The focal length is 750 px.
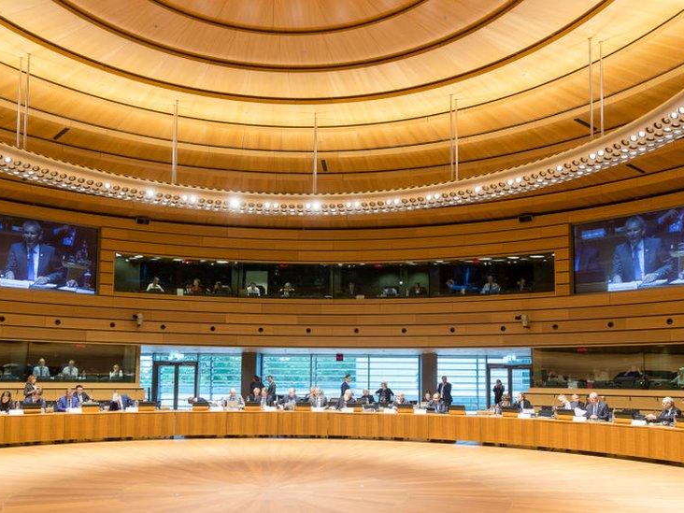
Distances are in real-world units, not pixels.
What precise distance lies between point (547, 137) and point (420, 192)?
307 centimetres

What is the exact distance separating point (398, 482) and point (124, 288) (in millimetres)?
9640

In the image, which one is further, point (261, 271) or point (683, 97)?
point (261, 271)

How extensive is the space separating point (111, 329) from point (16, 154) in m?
7.18

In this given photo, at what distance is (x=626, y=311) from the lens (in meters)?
15.1

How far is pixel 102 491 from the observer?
8.65 meters

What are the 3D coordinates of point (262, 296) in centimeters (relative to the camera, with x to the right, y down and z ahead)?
(-193, 97, 1804)

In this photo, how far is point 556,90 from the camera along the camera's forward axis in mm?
11502

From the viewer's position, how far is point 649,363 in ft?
48.9

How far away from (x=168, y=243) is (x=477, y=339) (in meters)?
7.53

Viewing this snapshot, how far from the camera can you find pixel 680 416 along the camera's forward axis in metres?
11.7

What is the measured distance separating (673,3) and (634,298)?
7728 millimetres

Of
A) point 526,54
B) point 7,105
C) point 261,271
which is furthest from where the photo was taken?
point 261,271

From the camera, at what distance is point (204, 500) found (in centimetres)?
820

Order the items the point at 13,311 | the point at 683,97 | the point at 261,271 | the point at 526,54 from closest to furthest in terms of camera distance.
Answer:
the point at 683,97 → the point at 526,54 → the point at 13,311 → the point at 261,271

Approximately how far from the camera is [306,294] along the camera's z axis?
18.2 metres

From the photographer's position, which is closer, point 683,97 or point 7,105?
point 683,97

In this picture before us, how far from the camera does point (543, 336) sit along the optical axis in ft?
53.5

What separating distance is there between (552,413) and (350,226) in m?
7.16

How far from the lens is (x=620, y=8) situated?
8680 mm

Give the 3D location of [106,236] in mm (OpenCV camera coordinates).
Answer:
(-5389, -448, 16951)

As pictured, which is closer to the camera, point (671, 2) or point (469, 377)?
point (671, 2)

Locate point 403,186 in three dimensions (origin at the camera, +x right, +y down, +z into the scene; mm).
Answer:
(1334, -1530, 16345)
